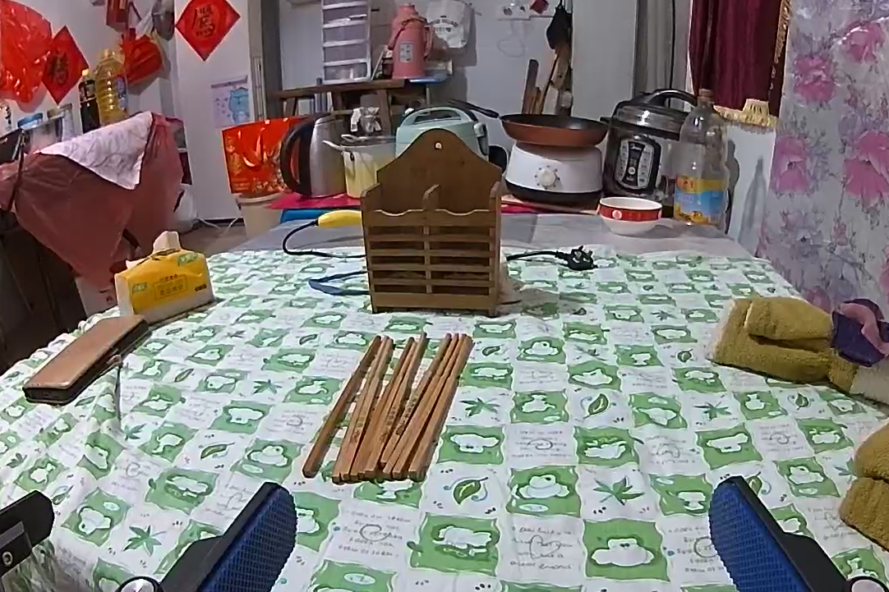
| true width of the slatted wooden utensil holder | 14.4 cm |
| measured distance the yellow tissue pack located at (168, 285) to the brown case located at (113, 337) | 11.1 cm |
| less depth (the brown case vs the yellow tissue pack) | the brown case |
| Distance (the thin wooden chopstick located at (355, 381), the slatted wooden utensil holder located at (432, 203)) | 21.4 cm |
